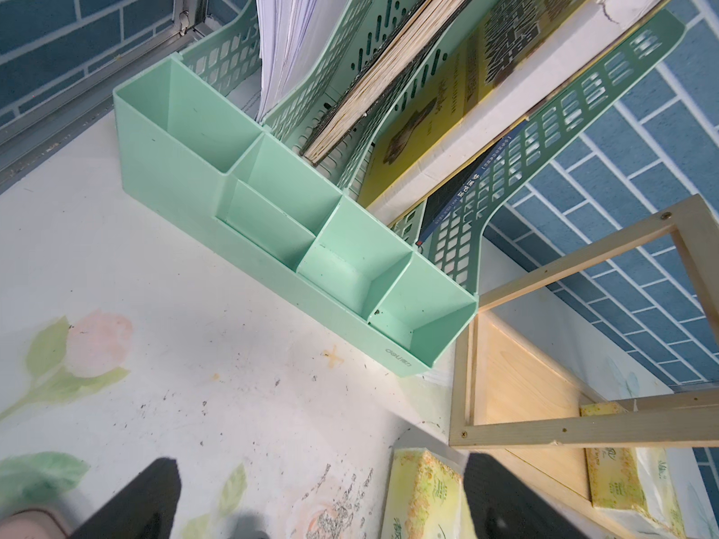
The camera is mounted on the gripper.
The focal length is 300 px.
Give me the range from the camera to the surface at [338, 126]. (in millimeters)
345 millimeters
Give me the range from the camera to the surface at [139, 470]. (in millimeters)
176 millimeters
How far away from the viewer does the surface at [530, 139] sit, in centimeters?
40.1 centimeters
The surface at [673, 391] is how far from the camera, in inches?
31.1 inches
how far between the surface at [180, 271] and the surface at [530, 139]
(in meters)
0.416 meters
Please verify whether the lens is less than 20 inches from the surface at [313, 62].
Yes
